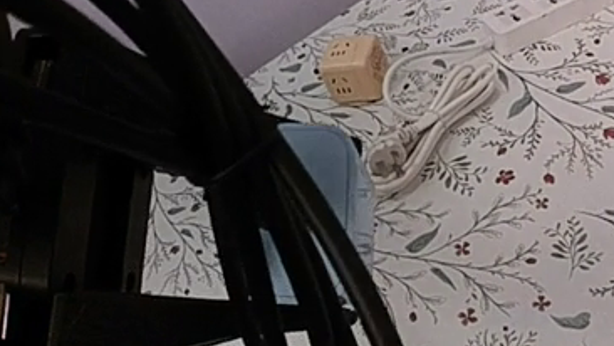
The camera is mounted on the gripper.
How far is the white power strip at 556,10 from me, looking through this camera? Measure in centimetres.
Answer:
57.0 cm.
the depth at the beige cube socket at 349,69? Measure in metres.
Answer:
Roughly 0.596 m.
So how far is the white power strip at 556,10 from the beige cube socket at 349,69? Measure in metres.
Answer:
It comes to 0.236 m.
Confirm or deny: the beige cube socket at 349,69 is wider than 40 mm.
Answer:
yes
